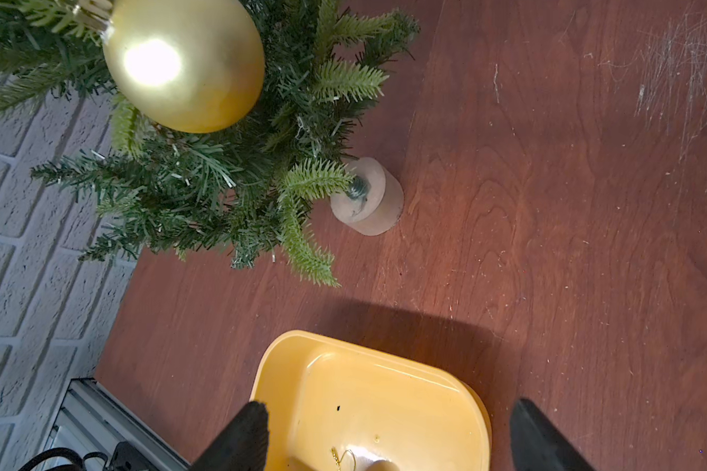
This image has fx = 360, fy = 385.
Q1. The matte gold bauble at 183,46 sideways from the fingers: how far?
A1. Left: 74 mm

Q2. How should the TCP move vertically in its camera image, up or down, to point straight at the matte gold bauble at 183,46?
A2. Up

Q3. The matte gold bauble at 183,46: how far in front of the fingers, along the direction the hand points?
A3. 74 mm

